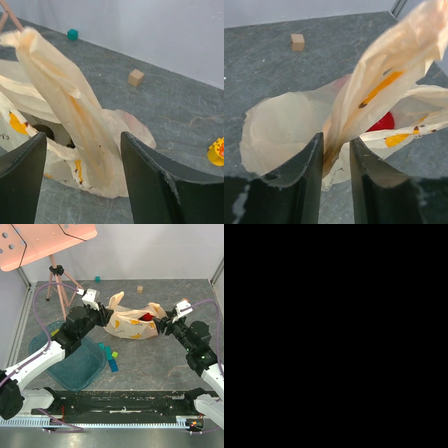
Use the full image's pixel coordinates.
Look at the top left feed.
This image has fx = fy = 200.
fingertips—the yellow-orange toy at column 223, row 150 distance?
Roughly 0.39 m.
